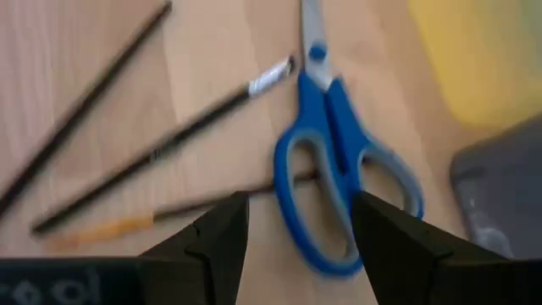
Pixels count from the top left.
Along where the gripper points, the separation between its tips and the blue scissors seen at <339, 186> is 0.9 in.
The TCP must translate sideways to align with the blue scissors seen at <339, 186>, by 0.9 in to the right.
